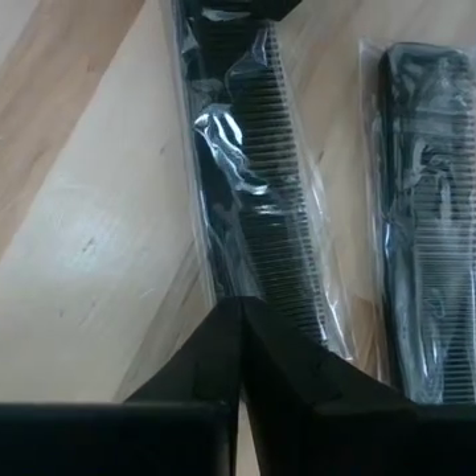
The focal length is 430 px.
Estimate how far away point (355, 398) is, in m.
0.058
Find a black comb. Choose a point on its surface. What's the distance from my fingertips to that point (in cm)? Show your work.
Where the fingertips would meet: at (245, 317), depth ≈ 11.0 cm
Black comb: at (262, 258), depth ≈ 11.3 cm
Forward = object depth - fingertip depth = 11.3 - 11.0 = 0.3 cm
Right of the fingertips ≈ 0.5 cm
Down from the fingertips ≈ -1.5 cm
Distance = √(forward² + right² + down²) = √(0.3² + 0.5² + (-1.5)²) = 1.6 cm
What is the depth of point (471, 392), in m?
0.115
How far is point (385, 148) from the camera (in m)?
0.120
